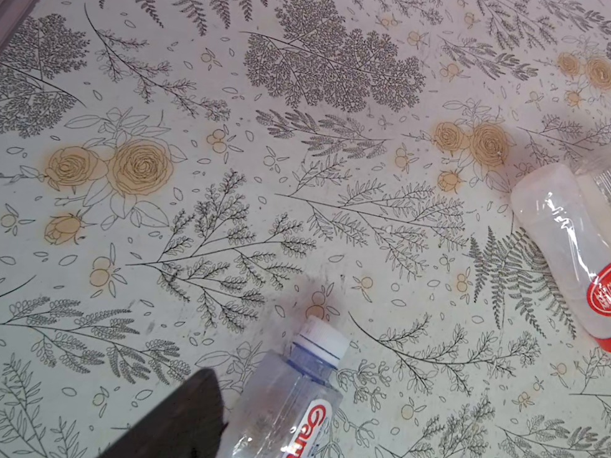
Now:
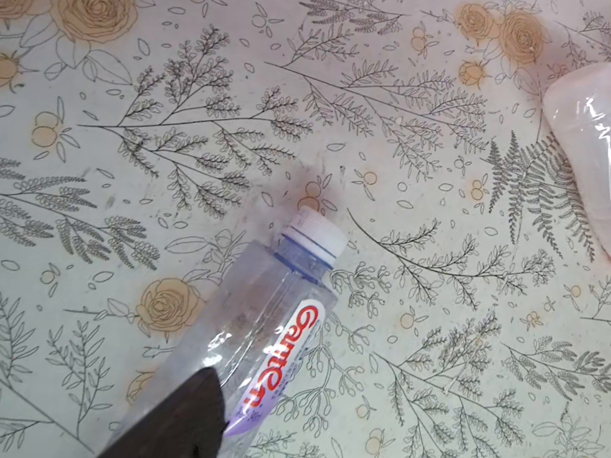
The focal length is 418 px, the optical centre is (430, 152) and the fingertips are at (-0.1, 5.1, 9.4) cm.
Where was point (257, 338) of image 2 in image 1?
[274, 439]
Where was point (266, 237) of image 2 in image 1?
[279, 346]
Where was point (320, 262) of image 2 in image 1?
[326, 364]
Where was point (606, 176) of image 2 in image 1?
[571, 260]
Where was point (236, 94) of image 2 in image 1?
[252, 223]
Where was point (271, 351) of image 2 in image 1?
[287, 449]
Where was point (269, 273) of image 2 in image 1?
[283, 378]
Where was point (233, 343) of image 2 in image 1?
[254, 446]
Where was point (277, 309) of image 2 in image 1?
[291, 411]
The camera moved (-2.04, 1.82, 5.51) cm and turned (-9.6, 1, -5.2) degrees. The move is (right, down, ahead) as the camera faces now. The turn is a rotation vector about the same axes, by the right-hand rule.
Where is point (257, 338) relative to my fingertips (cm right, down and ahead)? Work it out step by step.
In image 1: (274, 439)
Lens distortion: small
With the camera's turn undone = (274, 439) rotated by (9.6, -1, 5.2) degrees = (260, 334)
Disparity in y = 334 - 338 = -4 px, too small to triangulate
Estimated depth ~ 19.6 cm
Right of the camera ~ -8.1 cm
Down from the camera ~ 8.1 cm
From the fingertips = (right, down, depth) - fingertips = (-8.1, 8.1, 19.6) - (-0.1, 5.1, 9.4) = (-8.0, 3.0, 10.2) cm
Would closing now pinch that exact spot? no
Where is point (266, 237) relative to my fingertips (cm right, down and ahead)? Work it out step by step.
In image 1: (279, 346)
Lens distortion: small, but non-square pixels can throw off triangulation
Estimated depth ~ 25.0 cm
Right of the camera ~ -9.8 cm
Down from the camera ~ 4.7 cm
From the fingertips = (right, down, depth) - fingertips = (-9.8, 4.7, 25.0) - (-0.1, 5.1, 9.4) = (-9.7, -0.4, 15.6) cm
Would closing now pinch that exact spot? no
